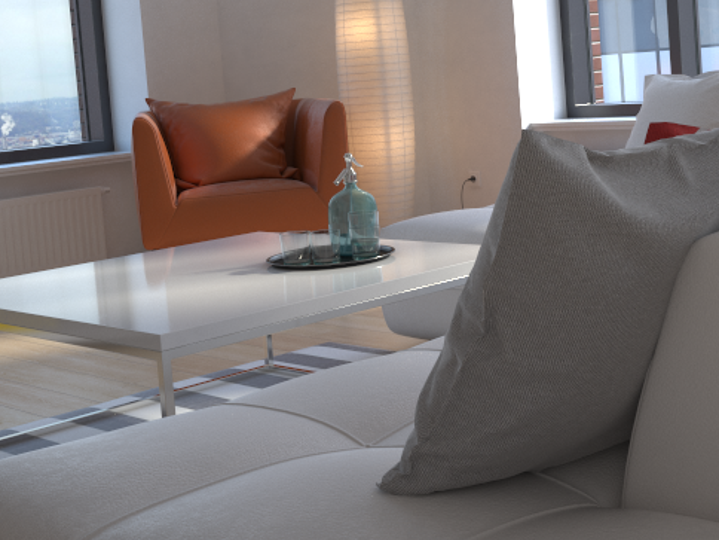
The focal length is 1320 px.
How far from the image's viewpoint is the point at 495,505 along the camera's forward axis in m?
1.52

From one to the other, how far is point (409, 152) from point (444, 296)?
222 centimetres

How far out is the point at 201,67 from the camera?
6.53 meters

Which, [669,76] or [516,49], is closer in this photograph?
[669,76]

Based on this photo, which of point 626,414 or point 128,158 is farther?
point 128,158

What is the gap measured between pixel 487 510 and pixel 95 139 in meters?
5.42

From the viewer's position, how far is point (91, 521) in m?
1.63

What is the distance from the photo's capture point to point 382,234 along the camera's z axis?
4264 millimetres

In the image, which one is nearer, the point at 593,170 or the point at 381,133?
the point at 593,170

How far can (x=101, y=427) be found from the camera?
12.0ft

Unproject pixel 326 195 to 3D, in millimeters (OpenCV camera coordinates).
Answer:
(-138, -309, 5470)

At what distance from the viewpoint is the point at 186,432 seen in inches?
74.9

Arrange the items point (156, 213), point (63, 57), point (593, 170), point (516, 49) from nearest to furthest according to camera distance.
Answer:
1. point (593, 170)
2. point (156, 213)
3. point (516, 49)
4. point (63, 57)

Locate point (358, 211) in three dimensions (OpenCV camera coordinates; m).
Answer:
(0.00, -0.15, 3.35)

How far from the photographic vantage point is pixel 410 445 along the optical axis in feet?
5.06

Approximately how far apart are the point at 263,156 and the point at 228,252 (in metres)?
2.07

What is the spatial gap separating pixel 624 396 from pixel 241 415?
0.68 metres

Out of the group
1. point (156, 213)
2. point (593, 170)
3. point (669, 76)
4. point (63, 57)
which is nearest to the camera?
point (593, 170)

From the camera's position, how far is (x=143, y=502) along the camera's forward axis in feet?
5.46

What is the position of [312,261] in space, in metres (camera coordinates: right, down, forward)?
(-0.12, -0.02, 3.37)

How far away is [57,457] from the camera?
183 centimetres

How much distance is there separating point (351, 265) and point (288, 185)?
2.28 metres

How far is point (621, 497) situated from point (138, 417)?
90.6 inches
